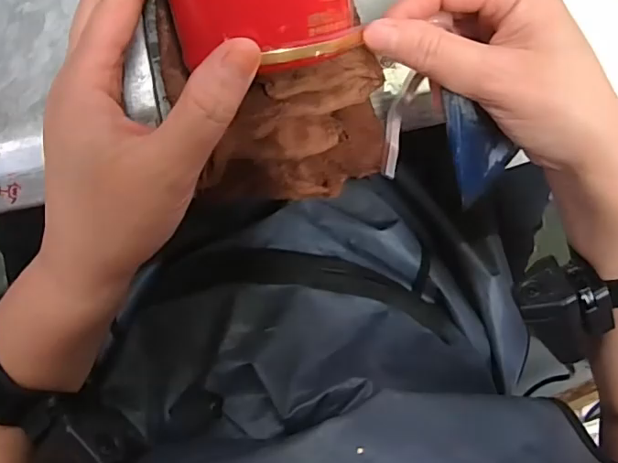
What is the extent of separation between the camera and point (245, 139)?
260mm

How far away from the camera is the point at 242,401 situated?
309 mm

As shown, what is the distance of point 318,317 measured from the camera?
336 mm

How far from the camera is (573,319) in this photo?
269 mm

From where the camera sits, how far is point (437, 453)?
0.23 meters

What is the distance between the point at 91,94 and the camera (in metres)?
0.20

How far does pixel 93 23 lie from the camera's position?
201 millimetres

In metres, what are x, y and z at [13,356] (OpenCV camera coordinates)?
(-0.136, 0.064, 0.234)

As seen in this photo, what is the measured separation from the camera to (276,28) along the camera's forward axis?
0.20 meters

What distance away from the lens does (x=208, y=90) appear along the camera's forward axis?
197mm
